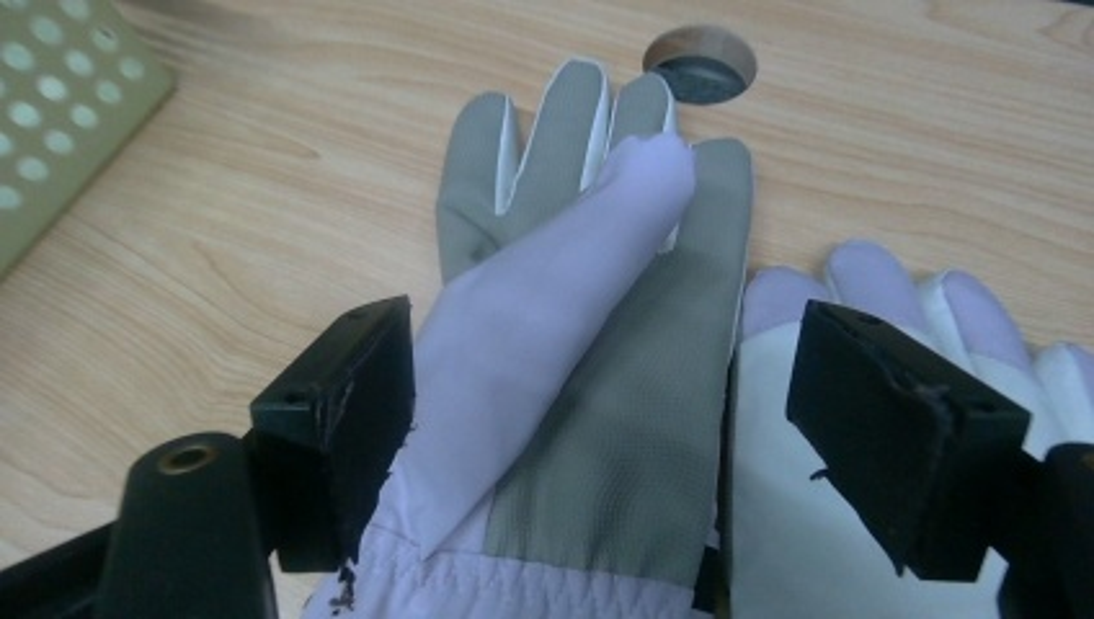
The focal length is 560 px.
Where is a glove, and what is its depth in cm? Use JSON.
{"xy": [540, 522], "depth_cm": 14.8}
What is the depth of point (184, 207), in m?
0.240
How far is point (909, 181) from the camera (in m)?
0.216
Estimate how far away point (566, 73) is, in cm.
22.9
